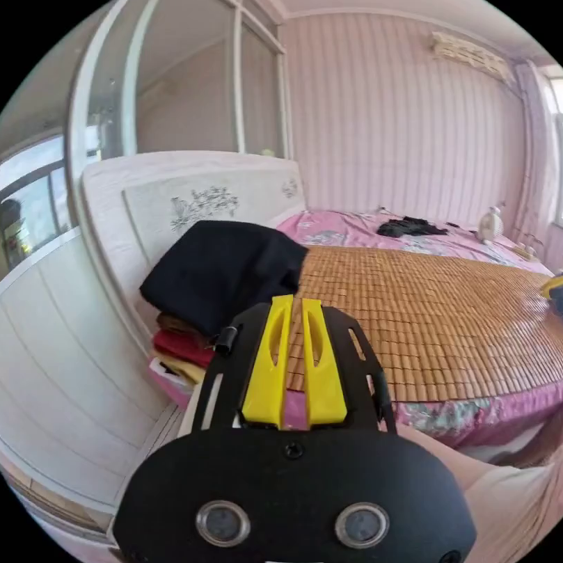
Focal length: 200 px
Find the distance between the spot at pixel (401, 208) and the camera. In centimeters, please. 211
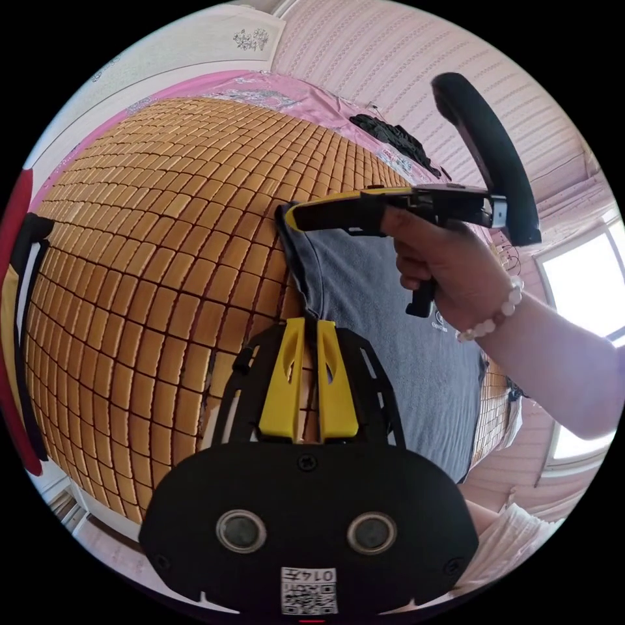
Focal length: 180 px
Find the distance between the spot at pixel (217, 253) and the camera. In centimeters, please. 20
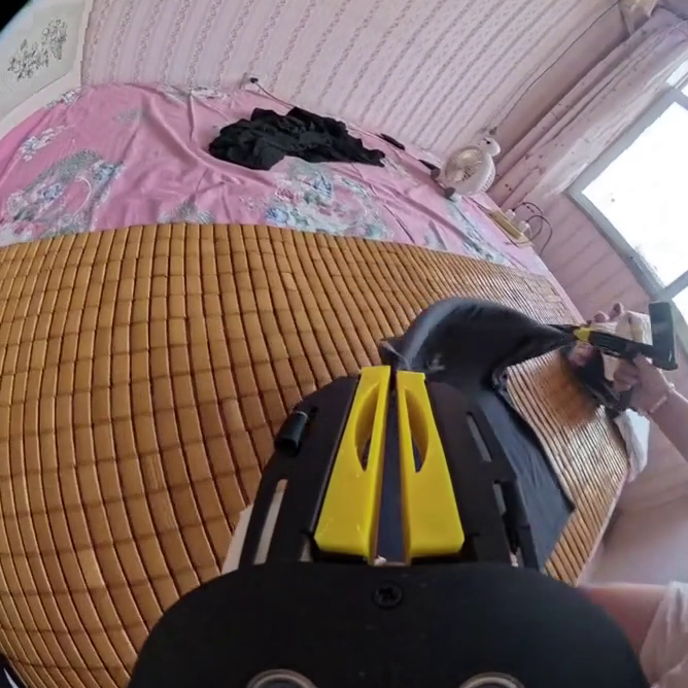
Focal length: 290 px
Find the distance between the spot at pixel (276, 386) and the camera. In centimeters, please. 41
